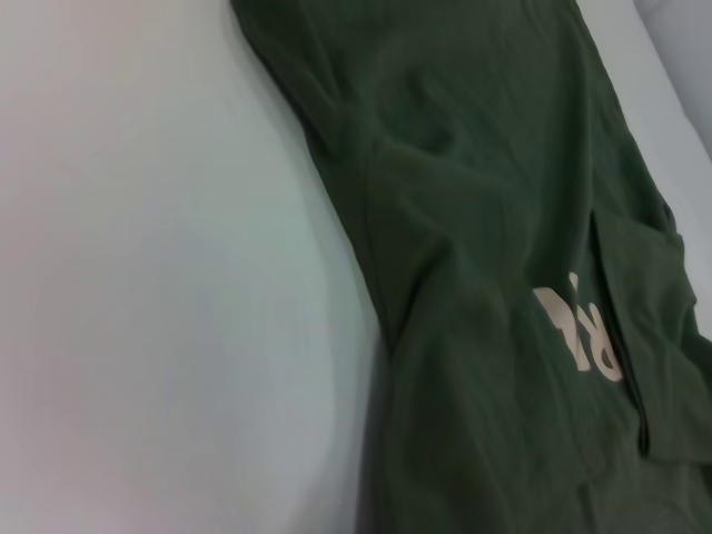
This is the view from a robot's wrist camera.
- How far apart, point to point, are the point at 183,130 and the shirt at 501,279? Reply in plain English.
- My estimate is 180 mm.
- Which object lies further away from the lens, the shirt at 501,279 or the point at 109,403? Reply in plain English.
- The shirt at 501,279 is more distant.
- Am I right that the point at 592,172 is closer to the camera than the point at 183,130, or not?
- No
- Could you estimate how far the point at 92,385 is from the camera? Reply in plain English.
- The camera is 180 mm from the point at 92,385.
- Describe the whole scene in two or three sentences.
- A dark green piece of clothing, wrinkled and partly folded, stretches from the top of the view down to the lower right. Part of some pale lettering shows on it near a folded-over section at the right. The surface around it is smooth and whitish, with a large bare area on the left.
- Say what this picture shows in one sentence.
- A rumpled dark green garment with pale lettering lies on a plain whitish surface.
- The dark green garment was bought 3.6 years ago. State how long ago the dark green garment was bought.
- 3.6 years ago
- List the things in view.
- A dark green garment with pale lettering and a whitish surface.
